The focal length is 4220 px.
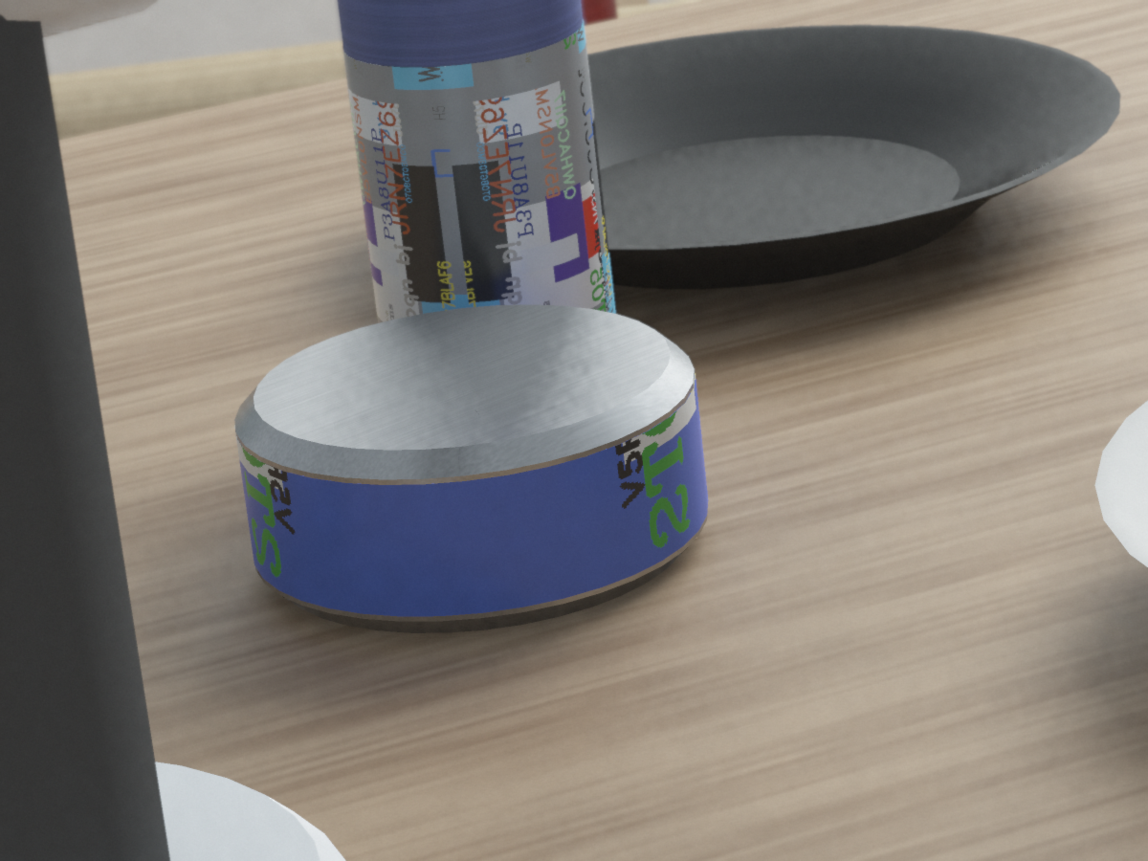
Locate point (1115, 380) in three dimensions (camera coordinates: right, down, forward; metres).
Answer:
(0.107, -0.010, 0.835)

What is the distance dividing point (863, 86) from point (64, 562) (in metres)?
0.496

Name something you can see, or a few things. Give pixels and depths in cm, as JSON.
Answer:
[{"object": "can", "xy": [473, 468], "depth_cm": 73.6}]

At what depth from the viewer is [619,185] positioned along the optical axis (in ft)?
3.223

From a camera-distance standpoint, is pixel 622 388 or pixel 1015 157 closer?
pixel 622 388

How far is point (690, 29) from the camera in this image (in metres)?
1.124

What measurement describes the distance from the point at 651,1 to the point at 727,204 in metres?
2.521

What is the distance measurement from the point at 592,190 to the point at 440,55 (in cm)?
4.6

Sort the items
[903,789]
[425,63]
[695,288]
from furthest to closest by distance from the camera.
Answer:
1. [695,288]
2. [425,63]
3. [903,789]

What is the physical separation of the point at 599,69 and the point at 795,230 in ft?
0.354

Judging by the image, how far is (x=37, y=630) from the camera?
1.780ft

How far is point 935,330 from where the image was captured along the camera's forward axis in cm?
87.5

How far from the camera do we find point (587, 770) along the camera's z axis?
27.13 inches

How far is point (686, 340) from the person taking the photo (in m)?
0.886

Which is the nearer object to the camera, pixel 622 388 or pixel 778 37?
pixel 622 388

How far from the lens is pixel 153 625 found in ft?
2.521

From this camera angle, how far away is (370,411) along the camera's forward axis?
29.91 inches

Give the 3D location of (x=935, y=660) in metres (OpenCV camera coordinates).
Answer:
(0.061, 0.039, 0.716)
